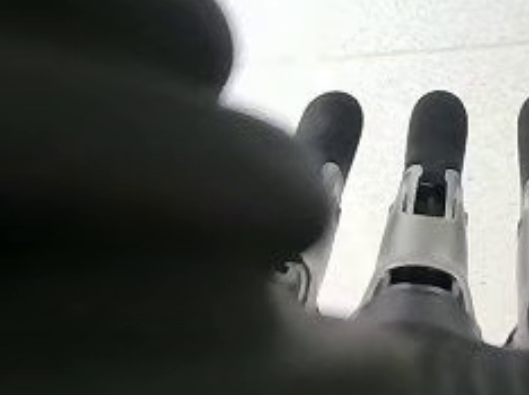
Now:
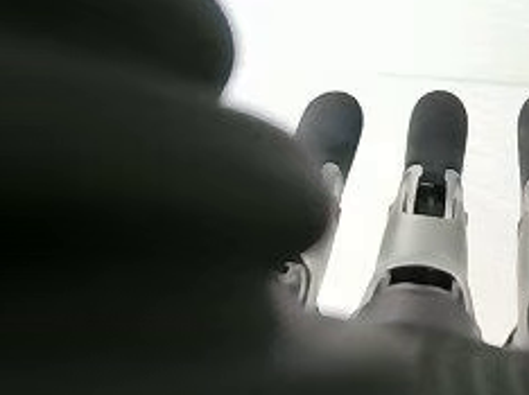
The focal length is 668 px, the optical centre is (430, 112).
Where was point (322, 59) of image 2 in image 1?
[286, 54]
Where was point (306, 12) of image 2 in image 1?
[261, 8]
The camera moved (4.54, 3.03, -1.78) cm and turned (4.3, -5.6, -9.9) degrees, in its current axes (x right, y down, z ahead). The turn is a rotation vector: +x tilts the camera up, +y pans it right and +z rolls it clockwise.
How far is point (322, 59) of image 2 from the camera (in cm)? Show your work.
Match in image 1: (286, 54)
Lens distortion: small
Corrected for the turn = (286, 54) rotated by (-4.3, 5.6, 9.9) degrees = (361, 87)
Shift in x = 361 - 322 = 39 px
Pixels from centre = 361 - 430 = -69 px
Depth = (focal length × move right - pixels from centre × move ahead) / shift = (668 × 4.54 - (-69) × (-1.78)) / 39 = (3032.72 - 122.82) / 39 = 2909.9 / 39 = 74.6 cm
